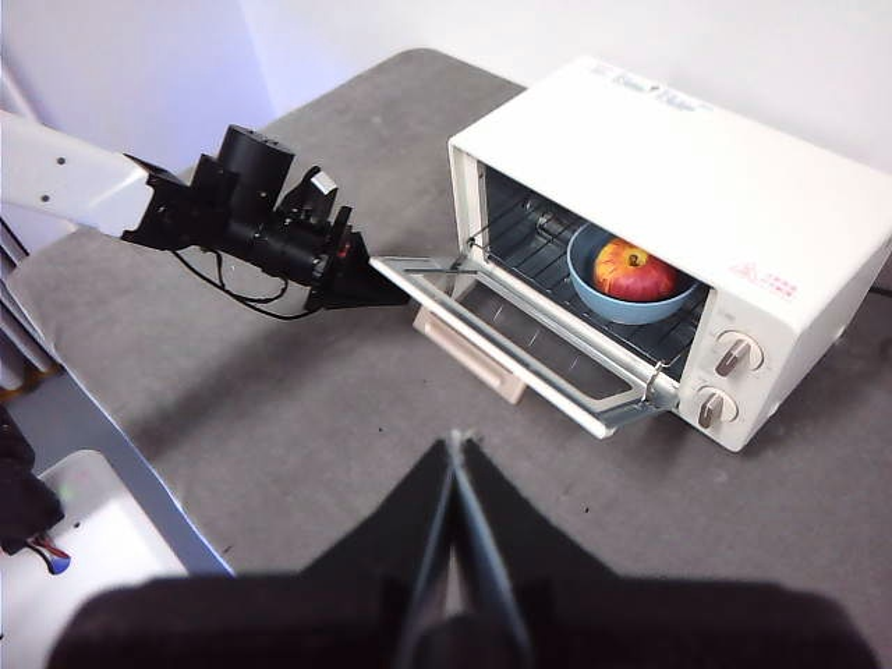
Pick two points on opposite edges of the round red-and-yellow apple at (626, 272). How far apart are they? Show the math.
Physical span ≈ 7.6 cm
Edge pixels: (596, 257), (671, 295)
Span in the image = √((671 - 596)² + (295 - 257)²) = 84 px
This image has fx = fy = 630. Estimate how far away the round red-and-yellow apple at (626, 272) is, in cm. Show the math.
Distance = focal length × physical span / span in the image = 630 × 7.6 / 84 = 57.0 cm
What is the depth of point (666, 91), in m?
0.629
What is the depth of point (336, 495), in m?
0.601
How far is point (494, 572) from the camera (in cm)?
8.3
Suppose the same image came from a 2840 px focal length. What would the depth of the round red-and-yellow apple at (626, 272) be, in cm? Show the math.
Distance = focal length × physical span / span in the image = 2840 × 7.6 / 84 = 257.0 cm
